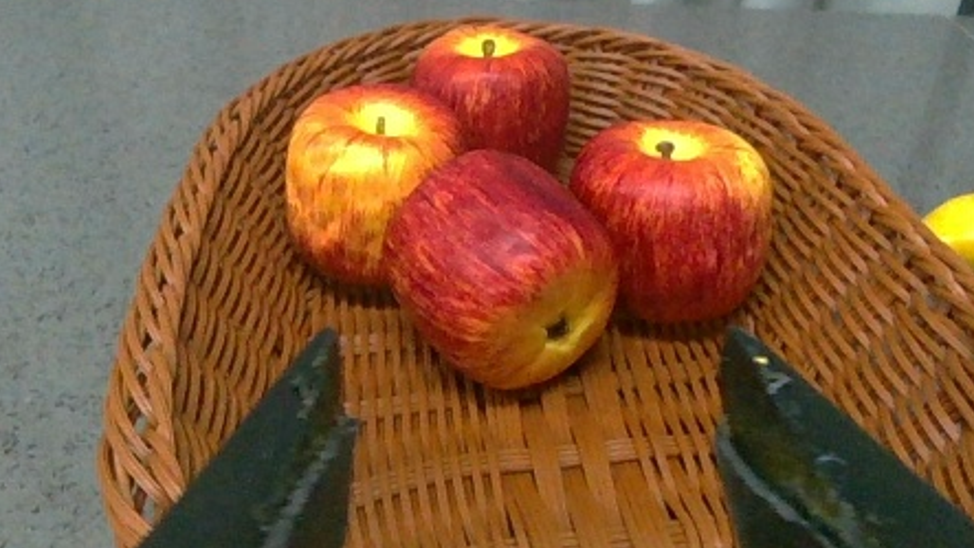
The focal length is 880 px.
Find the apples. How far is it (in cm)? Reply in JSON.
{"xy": [504, 262], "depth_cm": 25.5}
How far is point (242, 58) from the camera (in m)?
0.55
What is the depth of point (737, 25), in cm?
62.0
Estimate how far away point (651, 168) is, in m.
0.29
